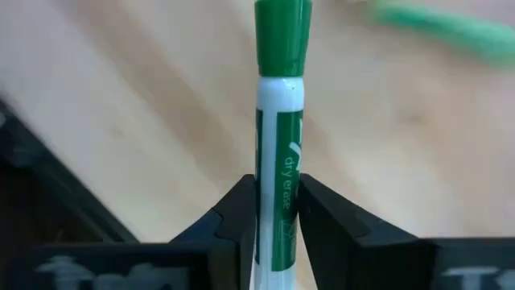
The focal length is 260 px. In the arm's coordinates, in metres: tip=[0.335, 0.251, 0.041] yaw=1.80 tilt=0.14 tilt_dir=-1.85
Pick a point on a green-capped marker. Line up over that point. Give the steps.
Green-capped marker: at (278, 128)
Where the gripper would land: (281, 187)
Error right in the image ≈ 0.000 m
Error up in the image ≈ 0.029 m
Image right, in the arm's axes = (cos(yaw), sin(yaw)) = (cos(1.80), sin(1.80)) = (-0.227, 0.974)
Image up, in the arm's axes = (-sin(yaw), cos(yaw)) = (-0.974, -0.227)
Move = error right × image right + error up × image up = 0.000 × (-0.227, 0.974) + 0.029 × (-0.974, -0.227) = (-0.028, -0.007) m
New position = tip + move = (0.335, 0.251) + (-0.028, -0.007) = (0.307, 0.244) m
Distance to move = √((-0.028)² + (-0.007)²) = 0.029 m
Lined up to begin with (within 0.02 m)? 0.029 ≥ 0.02, so no
